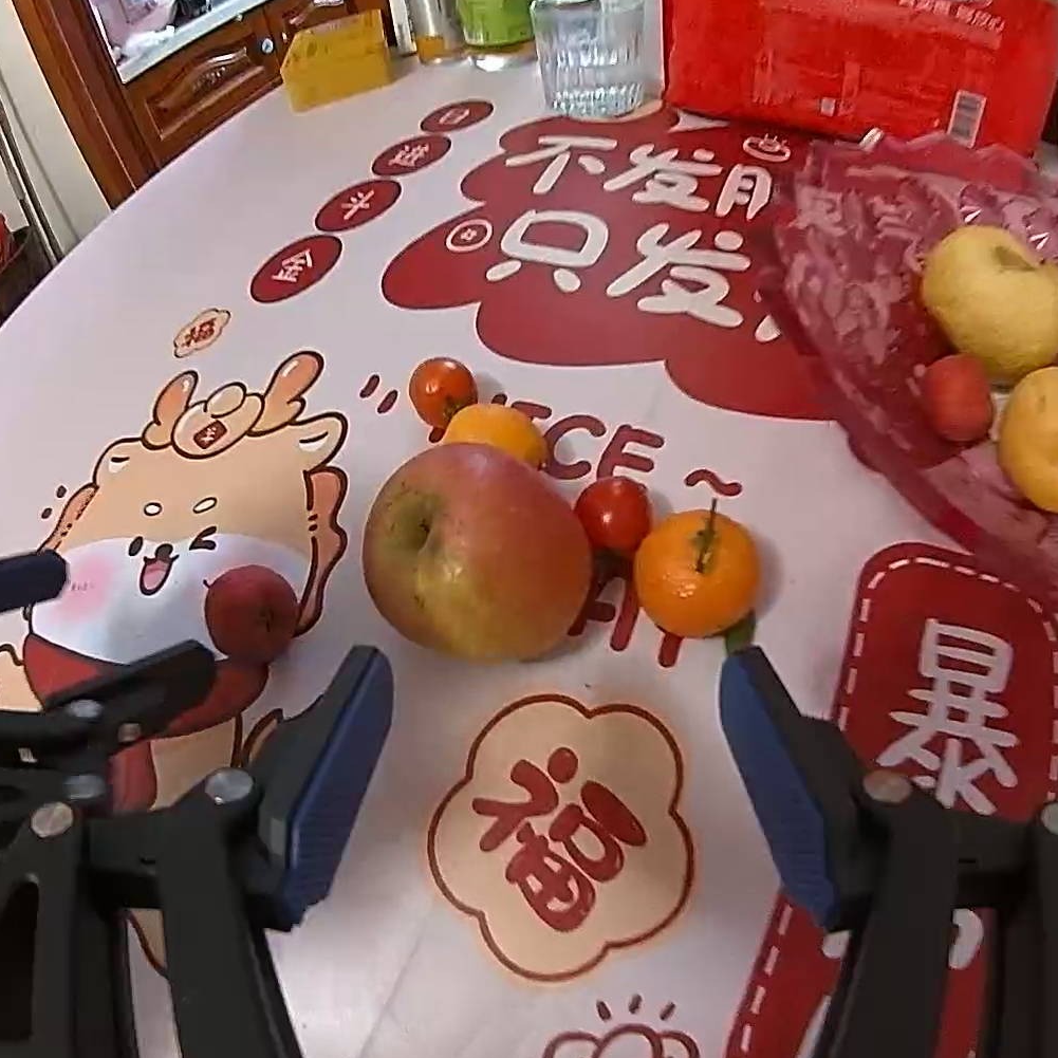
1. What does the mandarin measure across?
0.038 meters.
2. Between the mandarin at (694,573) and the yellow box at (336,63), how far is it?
0.562 meters.
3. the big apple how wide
0.069 meters.
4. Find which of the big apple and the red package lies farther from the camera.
The red package.
